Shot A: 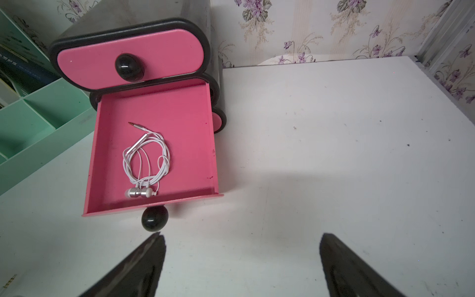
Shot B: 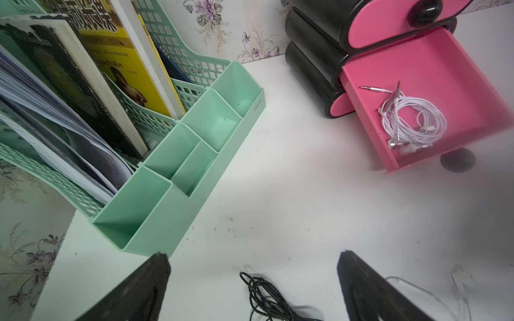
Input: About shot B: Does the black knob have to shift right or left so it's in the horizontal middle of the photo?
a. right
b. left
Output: b.
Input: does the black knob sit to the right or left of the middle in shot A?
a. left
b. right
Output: a.
